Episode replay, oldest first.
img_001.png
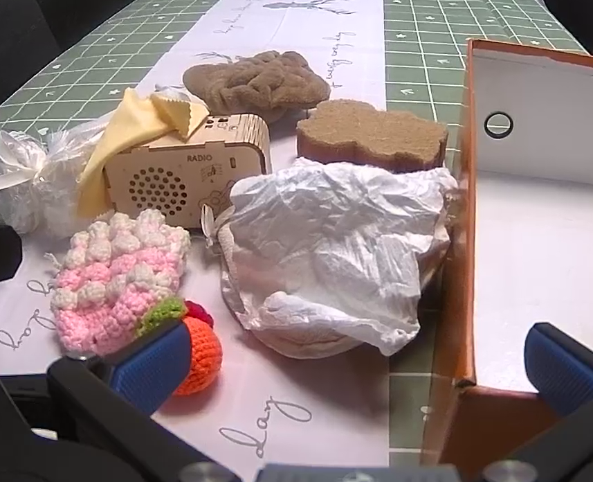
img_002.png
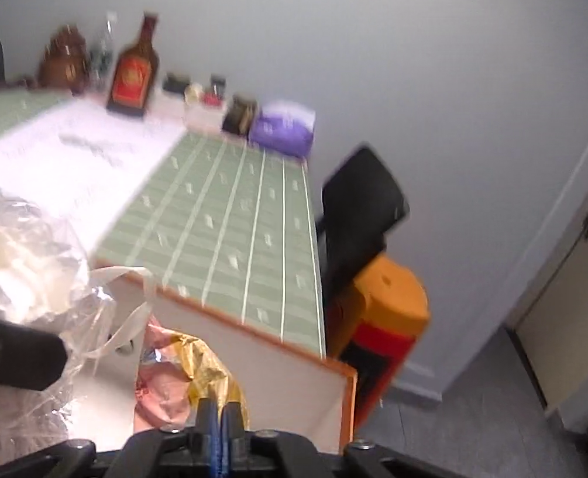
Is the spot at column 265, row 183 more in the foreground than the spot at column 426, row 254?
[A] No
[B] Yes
B
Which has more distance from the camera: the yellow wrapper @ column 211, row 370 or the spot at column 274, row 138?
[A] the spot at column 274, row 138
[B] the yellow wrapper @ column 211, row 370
A
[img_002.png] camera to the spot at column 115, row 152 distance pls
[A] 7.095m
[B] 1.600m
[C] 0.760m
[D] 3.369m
C
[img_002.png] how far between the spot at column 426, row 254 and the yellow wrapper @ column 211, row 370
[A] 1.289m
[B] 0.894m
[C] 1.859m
A
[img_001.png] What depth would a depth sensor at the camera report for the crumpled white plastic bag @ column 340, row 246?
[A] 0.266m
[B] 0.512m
A
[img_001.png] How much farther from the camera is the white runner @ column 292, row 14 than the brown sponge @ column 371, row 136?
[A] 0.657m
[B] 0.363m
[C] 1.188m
B
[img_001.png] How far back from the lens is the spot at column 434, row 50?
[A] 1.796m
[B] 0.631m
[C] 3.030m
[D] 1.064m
B
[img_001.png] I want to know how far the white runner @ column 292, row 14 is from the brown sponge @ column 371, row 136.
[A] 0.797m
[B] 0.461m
B
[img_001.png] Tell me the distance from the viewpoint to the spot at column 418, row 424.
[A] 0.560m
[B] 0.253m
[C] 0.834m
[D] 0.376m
B
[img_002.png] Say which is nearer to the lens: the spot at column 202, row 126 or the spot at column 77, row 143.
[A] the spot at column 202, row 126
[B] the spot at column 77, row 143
B
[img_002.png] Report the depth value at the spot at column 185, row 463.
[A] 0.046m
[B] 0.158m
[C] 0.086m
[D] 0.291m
C
